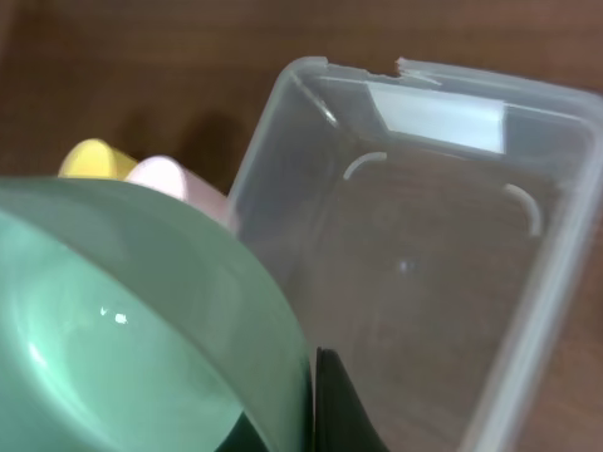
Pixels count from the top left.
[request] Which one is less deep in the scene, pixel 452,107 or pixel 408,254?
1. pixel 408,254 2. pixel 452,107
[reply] 2.
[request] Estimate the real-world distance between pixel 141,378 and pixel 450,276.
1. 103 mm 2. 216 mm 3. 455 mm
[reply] 2.
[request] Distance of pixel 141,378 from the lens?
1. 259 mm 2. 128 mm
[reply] 2.
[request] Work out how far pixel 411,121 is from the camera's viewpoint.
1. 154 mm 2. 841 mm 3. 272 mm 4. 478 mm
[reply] 3.
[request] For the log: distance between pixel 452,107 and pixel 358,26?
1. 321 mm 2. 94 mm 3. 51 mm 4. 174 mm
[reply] 4.
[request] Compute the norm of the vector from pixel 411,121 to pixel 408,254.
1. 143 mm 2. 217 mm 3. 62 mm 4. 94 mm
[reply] 4.
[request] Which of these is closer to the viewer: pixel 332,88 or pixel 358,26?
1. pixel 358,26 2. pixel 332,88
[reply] 2.
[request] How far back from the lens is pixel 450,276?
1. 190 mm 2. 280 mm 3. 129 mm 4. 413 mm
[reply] 2.
